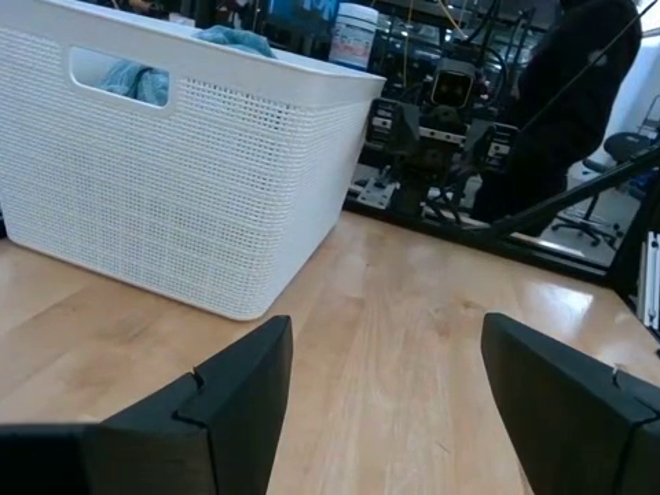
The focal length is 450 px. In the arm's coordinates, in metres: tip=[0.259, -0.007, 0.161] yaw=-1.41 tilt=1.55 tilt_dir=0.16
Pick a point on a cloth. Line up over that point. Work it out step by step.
Cloth: at (136, 81)
Spot straight below the gripper: below the picture
Error right in the picture ~ -0.199 m
Error up in the picture ~ 0.313 m
Picture right, in the arm's axes = (cos(yaw), sin(yaw)) = (cos(-1.41), sin(-1.41)) = (0.160, -0.987)
Picture up, in the arm's axes = (-sin(yaw), cos(yaw)) = (0.987, 0.160)
Move = error right * picture right + error up * picture up = -0.199 * (0.160, -0.987) + 0.313 * (0.987, 0.160) = (0.277, 0.246) m
New position = tip + move = (0.259, -0.007) + (0.277, 0.246) = (0.536, 0.239) m
Distance to move = sqrt(0.277**2 + 0.246**2) = 0.370 m
Lined up to begin with (within 0.02 m)? 0.370 >= 0.02, so no
